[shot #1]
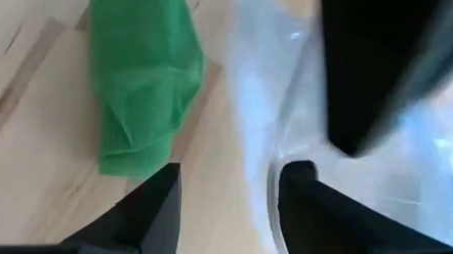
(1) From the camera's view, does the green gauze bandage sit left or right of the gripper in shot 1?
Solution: left
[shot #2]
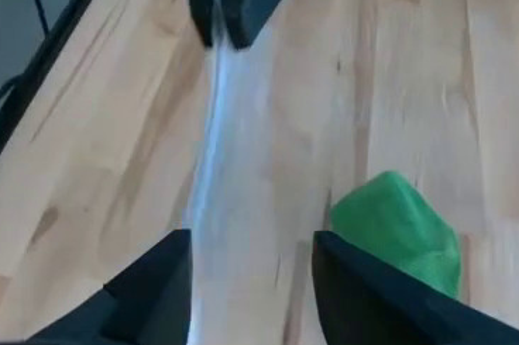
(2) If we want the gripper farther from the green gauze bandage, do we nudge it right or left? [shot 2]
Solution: left
